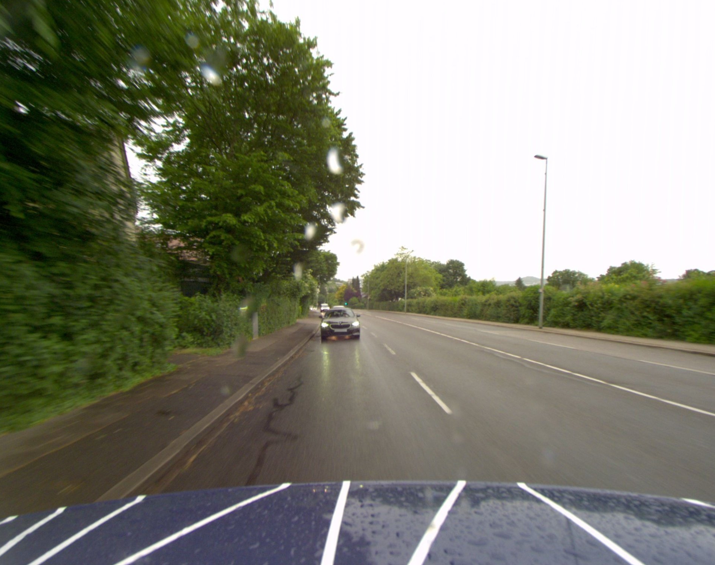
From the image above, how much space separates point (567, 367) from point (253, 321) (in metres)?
11.2

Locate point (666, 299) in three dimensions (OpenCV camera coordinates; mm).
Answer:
(13017, 743, 14805)

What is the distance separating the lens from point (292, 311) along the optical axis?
2547cm

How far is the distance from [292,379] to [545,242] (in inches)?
743

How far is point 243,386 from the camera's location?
263 inches

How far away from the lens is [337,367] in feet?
29.9

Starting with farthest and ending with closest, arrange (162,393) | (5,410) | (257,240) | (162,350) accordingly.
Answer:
(257,240) → (162,350) → (162,393) → (5,410)

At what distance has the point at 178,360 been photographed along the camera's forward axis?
9.32 metres

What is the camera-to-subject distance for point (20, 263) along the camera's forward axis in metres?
4.17

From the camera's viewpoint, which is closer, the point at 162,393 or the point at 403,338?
the point at 162,393

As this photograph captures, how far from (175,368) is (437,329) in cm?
1673

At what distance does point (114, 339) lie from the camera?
535cm

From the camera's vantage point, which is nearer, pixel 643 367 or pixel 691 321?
pixel 643 367

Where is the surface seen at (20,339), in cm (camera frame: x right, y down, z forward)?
(-391, 66, 378)

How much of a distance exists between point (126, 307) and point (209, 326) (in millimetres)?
5028

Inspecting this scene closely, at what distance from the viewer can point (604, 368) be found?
8.81m

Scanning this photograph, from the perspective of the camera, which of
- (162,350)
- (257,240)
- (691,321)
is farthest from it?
(691,321)

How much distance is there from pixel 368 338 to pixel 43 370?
1383 centimetres

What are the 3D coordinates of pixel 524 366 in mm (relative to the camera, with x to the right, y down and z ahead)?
(4248, 2176, 8698)

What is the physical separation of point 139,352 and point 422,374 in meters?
6.01

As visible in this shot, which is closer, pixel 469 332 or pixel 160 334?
pixel 160 334

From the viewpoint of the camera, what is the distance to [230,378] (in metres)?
7.19

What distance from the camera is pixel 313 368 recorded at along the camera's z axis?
29.8 feet
